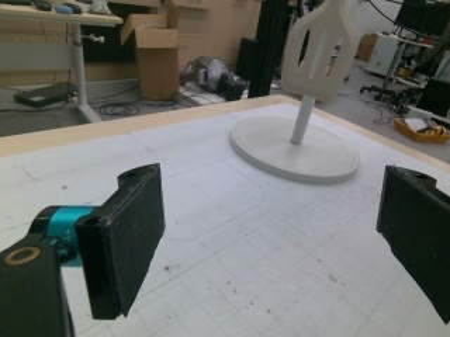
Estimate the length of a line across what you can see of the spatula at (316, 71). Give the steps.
Actual span: about 8.3 cm
Edge pixels: (284, 63), (343, 78)
Span in pixels = sqrt((343 - 284)^2 + (78 - 63)^2) = 61 px
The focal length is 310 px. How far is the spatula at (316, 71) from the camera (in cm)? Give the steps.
Depth = focal length * actual span / span in pixels = 310 * 8.3 / 61 = 42.2 cm
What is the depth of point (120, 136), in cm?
43.7
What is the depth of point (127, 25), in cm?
226.0
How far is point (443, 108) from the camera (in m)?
3.058
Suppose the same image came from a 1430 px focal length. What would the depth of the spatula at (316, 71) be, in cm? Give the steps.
Depth = focal length * actual span / span in pixels = 1430 * 8.3 / 61 = 194.6 cm
